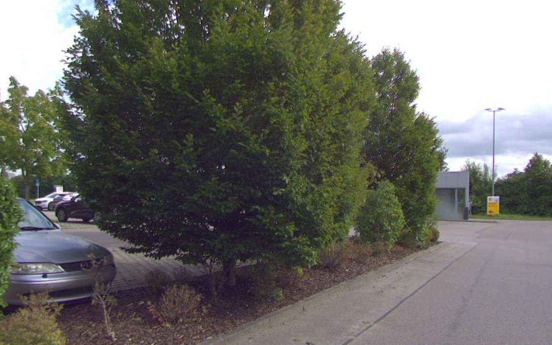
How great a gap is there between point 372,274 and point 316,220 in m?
4.18

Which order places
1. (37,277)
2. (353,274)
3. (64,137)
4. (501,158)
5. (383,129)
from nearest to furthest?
(37,277)
(64,137)
(353,274)
(383,129)
(501,158)

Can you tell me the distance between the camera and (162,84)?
16.3 feet

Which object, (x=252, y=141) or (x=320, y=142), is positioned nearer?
(x=252, y=141)

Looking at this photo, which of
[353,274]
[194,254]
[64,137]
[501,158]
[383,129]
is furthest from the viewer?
[501,158]

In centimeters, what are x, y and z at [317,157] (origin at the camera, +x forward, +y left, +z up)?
(584, -47, 17)

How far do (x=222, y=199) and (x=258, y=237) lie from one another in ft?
2.75

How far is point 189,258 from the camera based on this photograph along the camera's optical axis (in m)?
5.62

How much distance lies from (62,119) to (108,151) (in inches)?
26.7

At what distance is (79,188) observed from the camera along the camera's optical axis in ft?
18.7

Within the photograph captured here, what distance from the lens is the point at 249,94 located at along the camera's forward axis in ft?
17.0

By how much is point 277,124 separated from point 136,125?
164 centimetres

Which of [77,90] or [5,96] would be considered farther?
[5,96]

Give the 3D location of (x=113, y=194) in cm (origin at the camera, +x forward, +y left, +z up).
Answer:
(538, 188, -24)

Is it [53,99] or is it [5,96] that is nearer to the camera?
[53,99]

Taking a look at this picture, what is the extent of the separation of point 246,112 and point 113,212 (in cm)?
189

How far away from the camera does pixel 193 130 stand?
17.4 ft

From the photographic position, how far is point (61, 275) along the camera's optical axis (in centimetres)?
505

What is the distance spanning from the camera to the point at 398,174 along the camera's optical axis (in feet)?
47.3

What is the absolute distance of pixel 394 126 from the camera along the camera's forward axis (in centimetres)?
1400

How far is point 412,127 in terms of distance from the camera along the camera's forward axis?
46.6ft

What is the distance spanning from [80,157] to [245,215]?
211cm

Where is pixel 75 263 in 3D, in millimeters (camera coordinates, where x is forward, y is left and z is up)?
(5240, 2303, -1007)
